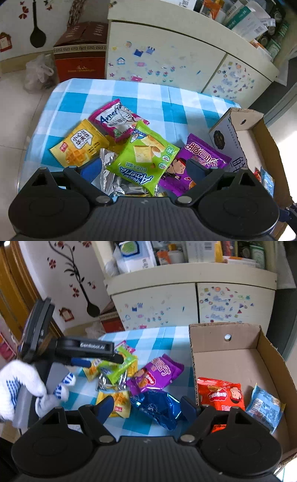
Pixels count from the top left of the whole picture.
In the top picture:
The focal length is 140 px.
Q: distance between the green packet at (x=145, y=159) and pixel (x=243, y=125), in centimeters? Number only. 28.2
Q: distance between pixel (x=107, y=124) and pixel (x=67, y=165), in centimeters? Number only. 9.4
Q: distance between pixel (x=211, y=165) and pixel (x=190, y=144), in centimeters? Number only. 5.0
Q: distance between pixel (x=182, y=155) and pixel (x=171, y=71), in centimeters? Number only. 19.5
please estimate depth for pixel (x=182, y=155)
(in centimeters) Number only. 20.9
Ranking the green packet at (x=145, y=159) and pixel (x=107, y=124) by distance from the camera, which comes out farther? pixel (x=107, y=124)
